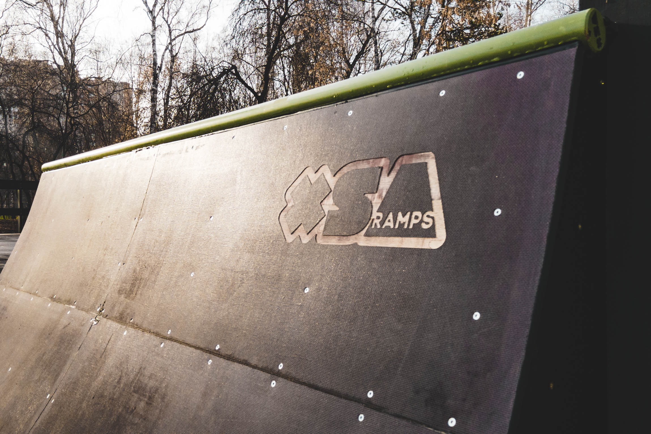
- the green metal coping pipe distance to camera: 1.49 m
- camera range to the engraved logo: 1.37 m
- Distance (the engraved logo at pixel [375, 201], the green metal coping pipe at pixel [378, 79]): 0.33 m
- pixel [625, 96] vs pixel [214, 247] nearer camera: pixel [625, 96]
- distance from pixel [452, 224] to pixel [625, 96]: 0.44 m
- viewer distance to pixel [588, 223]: 1.21 m
